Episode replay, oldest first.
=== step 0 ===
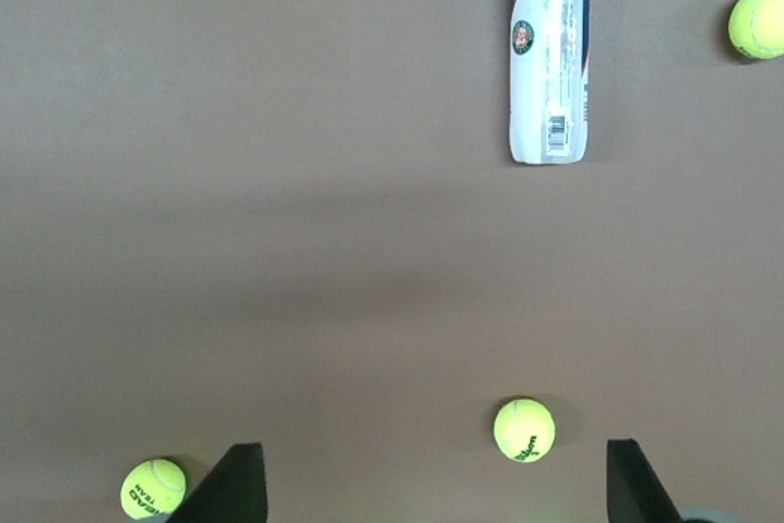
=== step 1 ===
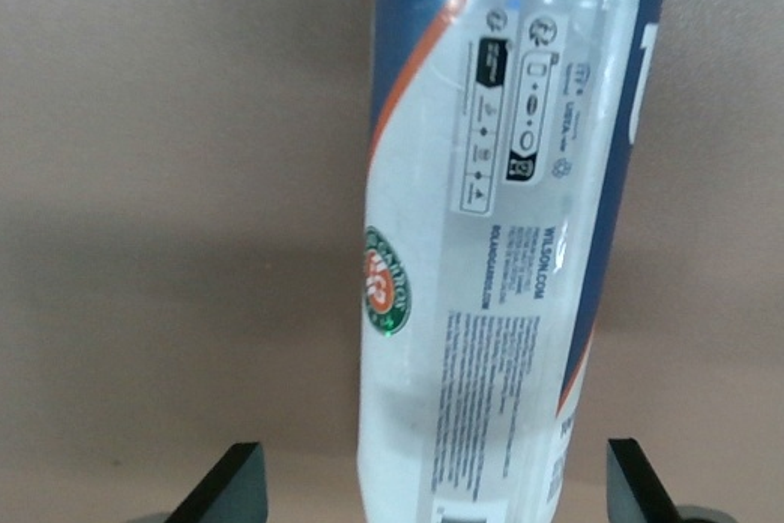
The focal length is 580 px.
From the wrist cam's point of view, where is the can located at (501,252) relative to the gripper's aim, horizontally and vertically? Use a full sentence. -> The horizontal and vertical correction to target the can located at (501,252) is 1.7cm right and 5.8cm up.
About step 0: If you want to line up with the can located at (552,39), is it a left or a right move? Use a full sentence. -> The lateral correction needed for the can located at (552,39) is to the right.
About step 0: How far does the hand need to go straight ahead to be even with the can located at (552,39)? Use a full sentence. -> The approach depth from the fingertips to the can located at (552,39) is about 38.6cm.
